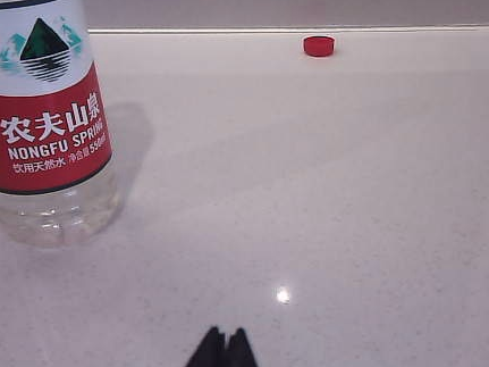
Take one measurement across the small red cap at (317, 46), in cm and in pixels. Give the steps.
Real size ≈ 3.3 cm
Opposite edges: (303, 46), (334, 46)
Apparent size = 334 - 303 = 31 px
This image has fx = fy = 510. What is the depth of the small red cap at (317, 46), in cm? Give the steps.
Depth = focal length × real size / apparent size = 510 × 3.3 / 31 = 54.3 cm
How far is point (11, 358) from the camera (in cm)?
21.3
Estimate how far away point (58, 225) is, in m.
0.273
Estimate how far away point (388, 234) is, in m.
0.285
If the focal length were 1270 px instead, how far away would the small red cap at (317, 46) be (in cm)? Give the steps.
Depth = focal length × real size / apparent size = 1270 × 3.3 / 31 = 135.2 cm
